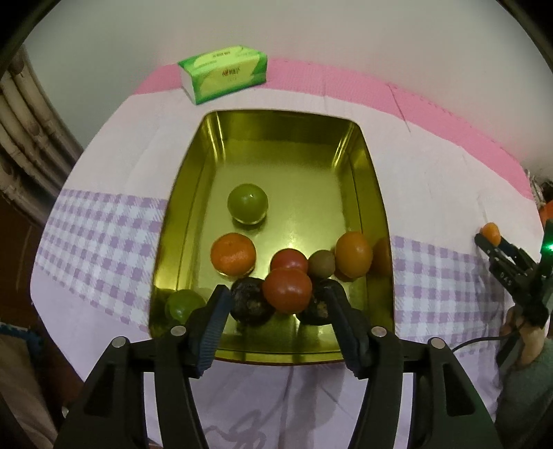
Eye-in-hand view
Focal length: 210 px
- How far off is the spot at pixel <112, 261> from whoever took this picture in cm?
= 17.9
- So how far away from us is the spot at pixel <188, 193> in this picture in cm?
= 19.1
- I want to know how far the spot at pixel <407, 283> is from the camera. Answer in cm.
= 18.5
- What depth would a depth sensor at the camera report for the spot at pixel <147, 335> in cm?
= 15.6
